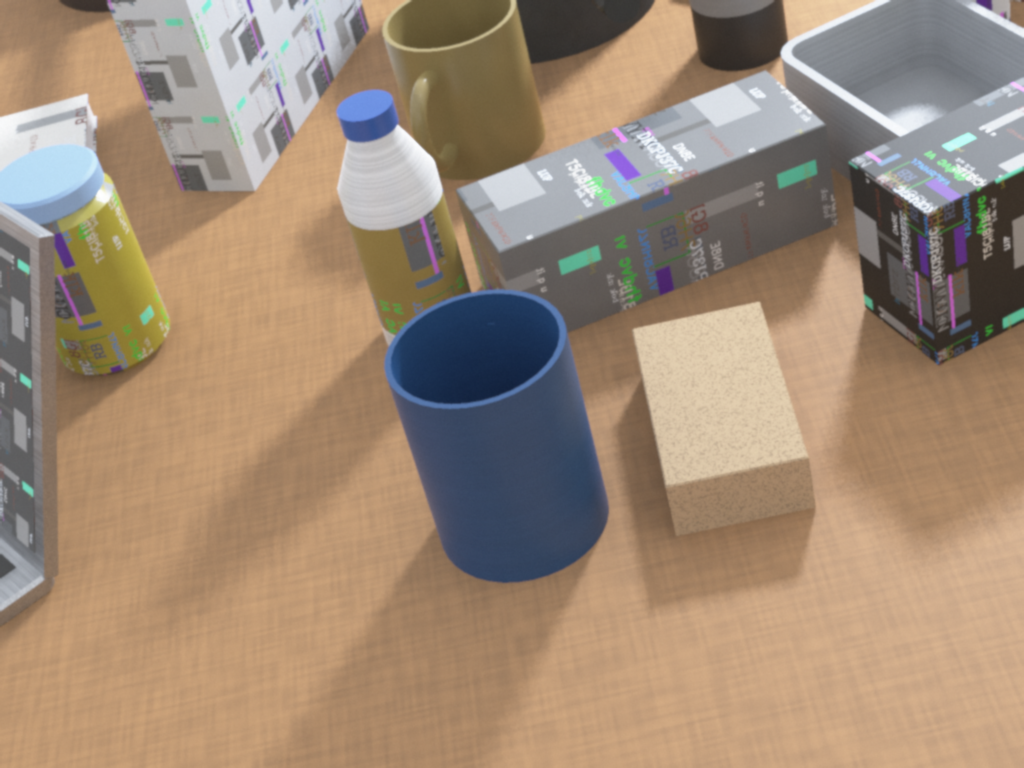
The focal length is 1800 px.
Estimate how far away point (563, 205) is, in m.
0.97
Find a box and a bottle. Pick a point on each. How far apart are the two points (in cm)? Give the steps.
Box: pixel (722, 420), depth ≈ 86.5 cm
Bottle: pixel (396, 214), depth ≈ 94.8 cm
Difference across the image ≈ 19.4 cm
Depth difference = 94.8 - 86.5 = 8.3 cm
Distance = √(difference across the image² + depth difference²) = √(19.4² + 8.3²) = 21.1 cm
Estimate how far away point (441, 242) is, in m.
0.97
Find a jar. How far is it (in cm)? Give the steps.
Location: (89, 260)
Edges: (36, 150), (128, 369)
Apparent size = √((128 - 36)² + (369 - 150)²) = 238 px
True size ≈ 13.6 cm
Depth = focal length · true size / apparent size = 1800 · 13.6 / 238 = 102.9 cm
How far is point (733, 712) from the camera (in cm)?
77.1
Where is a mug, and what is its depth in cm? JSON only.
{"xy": [466, 84], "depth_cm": 109.9}
